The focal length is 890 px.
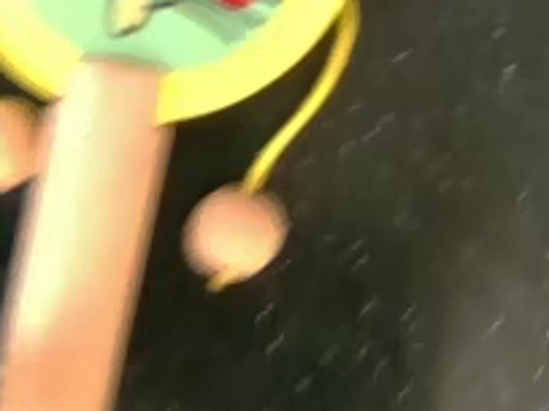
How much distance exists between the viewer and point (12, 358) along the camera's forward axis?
10.4 centimetres

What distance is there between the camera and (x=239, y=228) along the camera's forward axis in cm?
11.4

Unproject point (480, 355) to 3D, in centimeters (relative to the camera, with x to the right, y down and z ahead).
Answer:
(2.8, 2.1, 13.1)

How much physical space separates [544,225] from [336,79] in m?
0.036

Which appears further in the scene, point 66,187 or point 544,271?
point 544,271

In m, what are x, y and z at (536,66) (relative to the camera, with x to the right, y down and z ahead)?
(0.033, -0.018, 0.127)

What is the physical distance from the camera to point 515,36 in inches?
4.95

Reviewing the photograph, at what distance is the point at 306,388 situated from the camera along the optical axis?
0.420ft

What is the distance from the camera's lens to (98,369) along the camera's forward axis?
0.106 meters

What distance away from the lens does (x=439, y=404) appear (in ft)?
0.431

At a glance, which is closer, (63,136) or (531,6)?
(63,136)

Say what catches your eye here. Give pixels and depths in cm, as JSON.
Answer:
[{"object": "rattle drum", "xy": [106, 141], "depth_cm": 10.4}]

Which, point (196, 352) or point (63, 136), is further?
point (196, 352)

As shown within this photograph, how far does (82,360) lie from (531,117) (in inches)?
2.67

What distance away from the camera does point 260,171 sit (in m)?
0.121

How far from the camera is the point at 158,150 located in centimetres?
10.9

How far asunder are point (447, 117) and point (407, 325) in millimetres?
29

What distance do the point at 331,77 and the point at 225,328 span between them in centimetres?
3.7
